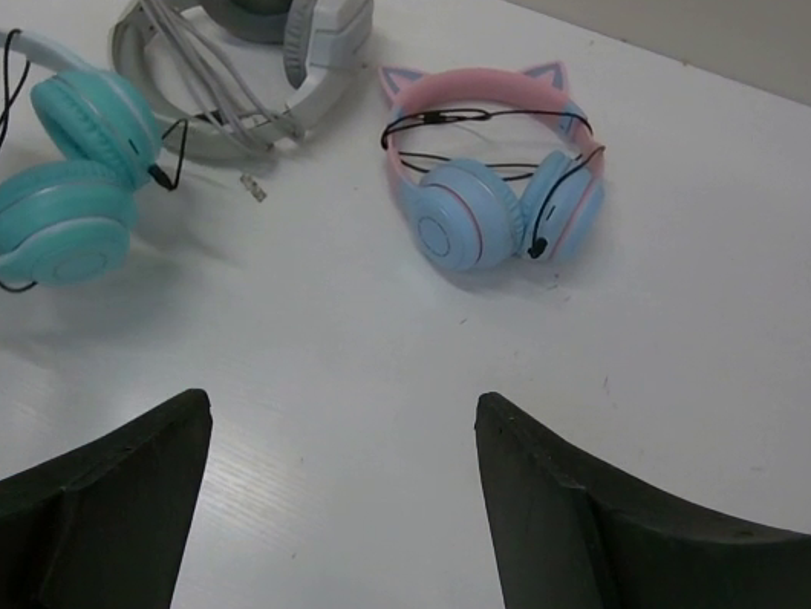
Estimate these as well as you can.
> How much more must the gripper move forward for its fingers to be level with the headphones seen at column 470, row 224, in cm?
24.4 centimetres.
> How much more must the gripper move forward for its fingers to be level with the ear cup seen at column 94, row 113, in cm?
25.1 centimetres.
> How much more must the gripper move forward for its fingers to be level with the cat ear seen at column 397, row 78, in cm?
42.1 centimetres.
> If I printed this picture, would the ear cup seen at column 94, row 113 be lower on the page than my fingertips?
No.
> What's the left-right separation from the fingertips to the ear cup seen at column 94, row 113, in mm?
Left by 160 millimetres.
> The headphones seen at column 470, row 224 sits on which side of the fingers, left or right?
Right.
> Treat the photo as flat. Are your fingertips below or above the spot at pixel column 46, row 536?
Above.
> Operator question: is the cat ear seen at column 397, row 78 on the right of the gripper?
Yes.
